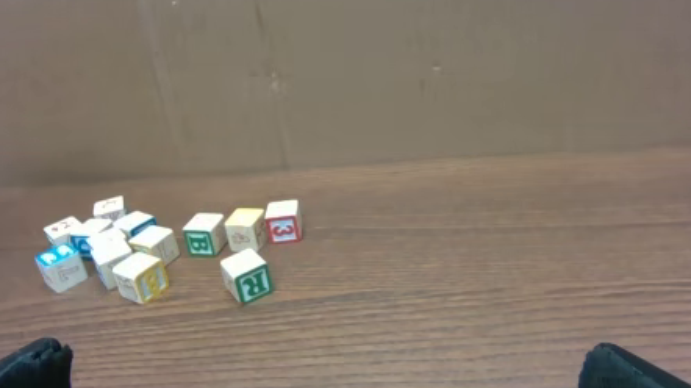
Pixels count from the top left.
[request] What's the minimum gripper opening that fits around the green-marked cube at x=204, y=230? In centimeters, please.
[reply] Probably around 3.8 centimeters.
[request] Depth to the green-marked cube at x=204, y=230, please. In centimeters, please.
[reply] 47.5 centimeters, roughly.
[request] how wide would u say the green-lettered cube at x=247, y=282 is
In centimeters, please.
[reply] Roughly 3.8 centimeters.
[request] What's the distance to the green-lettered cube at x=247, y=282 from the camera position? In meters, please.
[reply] About 0.407 meters.
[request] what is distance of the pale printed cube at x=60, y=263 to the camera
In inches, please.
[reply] 17.9 inches.
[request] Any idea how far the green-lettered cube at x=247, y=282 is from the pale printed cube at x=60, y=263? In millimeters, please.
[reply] About 184 millimeters.
